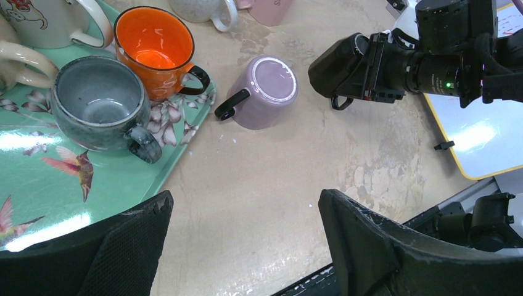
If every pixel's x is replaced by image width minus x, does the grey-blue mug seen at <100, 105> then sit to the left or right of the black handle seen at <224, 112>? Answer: right
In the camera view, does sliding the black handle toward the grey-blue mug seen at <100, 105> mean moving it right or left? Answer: left
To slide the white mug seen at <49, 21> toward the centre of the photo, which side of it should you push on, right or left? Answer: left
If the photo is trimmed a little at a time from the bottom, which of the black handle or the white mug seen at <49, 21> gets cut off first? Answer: the black handle
